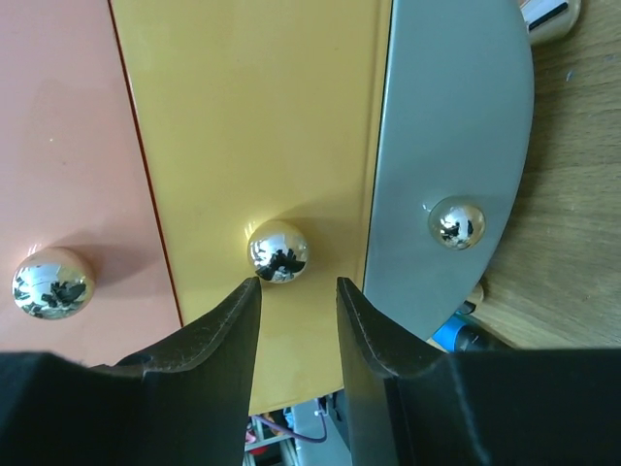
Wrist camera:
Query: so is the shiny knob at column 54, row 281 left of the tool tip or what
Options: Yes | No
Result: Yes
